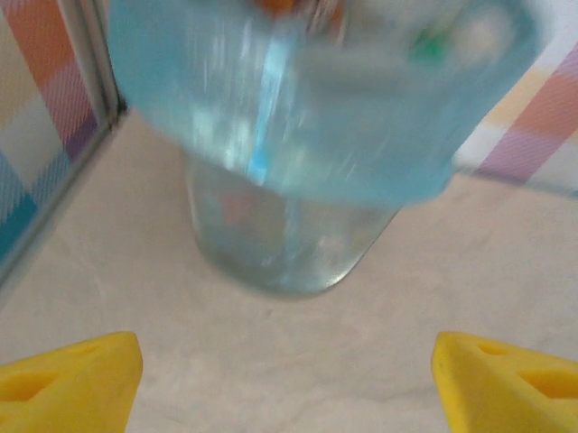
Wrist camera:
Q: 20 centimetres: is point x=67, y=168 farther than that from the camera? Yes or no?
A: yes
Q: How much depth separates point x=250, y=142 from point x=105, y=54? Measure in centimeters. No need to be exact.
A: 30 centimetres
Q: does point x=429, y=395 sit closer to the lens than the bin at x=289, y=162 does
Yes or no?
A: no
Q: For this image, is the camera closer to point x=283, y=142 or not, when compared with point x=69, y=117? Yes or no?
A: yes
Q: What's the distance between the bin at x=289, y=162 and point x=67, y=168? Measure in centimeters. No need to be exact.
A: 44 centimetres
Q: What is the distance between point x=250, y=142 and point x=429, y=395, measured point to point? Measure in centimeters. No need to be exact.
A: 31 centimetres
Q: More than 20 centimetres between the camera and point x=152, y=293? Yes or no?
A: yes
